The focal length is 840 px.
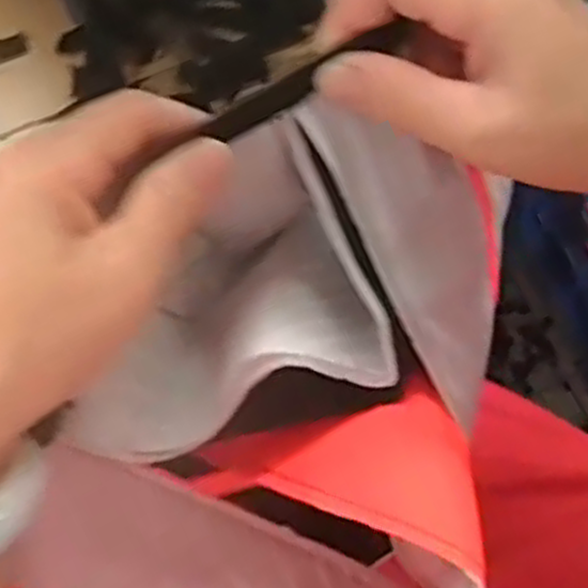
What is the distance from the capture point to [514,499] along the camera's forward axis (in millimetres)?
559

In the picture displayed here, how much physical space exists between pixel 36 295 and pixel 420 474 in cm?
14.3

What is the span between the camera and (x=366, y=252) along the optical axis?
0.977 feet

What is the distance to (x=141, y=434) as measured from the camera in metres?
0.29

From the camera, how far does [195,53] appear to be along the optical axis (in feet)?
1.41

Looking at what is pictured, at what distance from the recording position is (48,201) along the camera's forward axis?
249 mm

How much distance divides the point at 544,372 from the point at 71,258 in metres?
0.93

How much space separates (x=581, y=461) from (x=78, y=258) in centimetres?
41.0

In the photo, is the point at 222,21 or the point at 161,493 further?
the point at 222,21

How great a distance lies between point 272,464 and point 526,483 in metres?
0.29

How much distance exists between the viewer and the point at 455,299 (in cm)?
32.3

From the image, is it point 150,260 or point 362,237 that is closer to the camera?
point 150,260

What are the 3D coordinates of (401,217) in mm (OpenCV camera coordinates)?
(40, -28, 299)

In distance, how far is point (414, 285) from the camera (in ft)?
1.01

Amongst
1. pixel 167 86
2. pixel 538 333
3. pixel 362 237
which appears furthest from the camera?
pixel 538 333

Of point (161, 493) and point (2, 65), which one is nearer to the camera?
point (161, 493)

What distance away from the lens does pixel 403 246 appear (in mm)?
302

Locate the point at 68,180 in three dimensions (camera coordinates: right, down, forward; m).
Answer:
(-0.064, -0.034, 0.255)

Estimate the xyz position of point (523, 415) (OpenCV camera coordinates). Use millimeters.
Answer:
(164, 86, 582)

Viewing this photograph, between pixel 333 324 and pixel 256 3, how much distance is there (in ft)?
0.67

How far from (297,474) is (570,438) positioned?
1.038ft

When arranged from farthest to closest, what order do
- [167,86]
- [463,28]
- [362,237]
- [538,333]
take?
[538,333], [167,86], [362,237], [463,28]

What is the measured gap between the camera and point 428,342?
315mm
